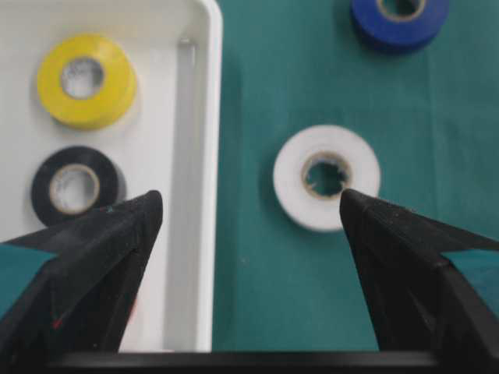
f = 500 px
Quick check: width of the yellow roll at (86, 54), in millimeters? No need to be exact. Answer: A gripper closing on the yellow roll at (86, 54) needs an opening of about 73 millimetres.
